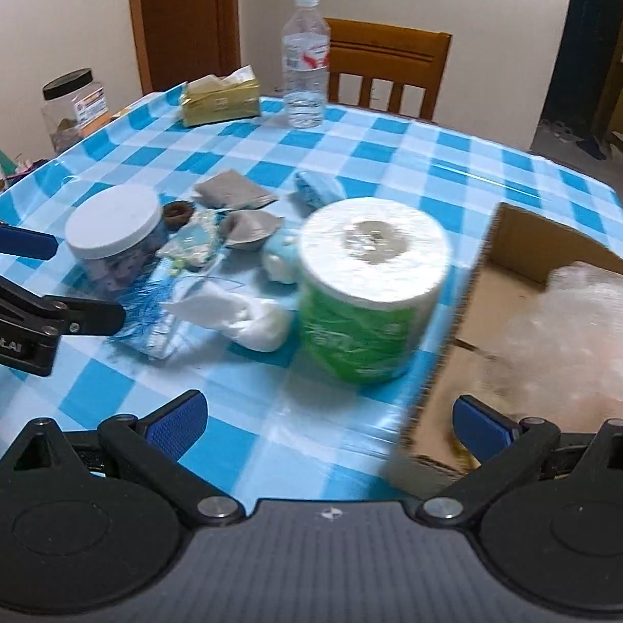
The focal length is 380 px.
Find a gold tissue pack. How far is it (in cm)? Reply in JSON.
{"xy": [209, 100], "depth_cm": 52.9}
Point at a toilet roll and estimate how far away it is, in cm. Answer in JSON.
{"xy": [374, 260], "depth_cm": 22.3}
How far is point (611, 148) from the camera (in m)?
2.53
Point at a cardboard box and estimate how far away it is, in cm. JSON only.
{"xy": [525, 246], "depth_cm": 32.0}
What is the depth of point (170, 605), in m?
0.04
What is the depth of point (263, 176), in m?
0.45
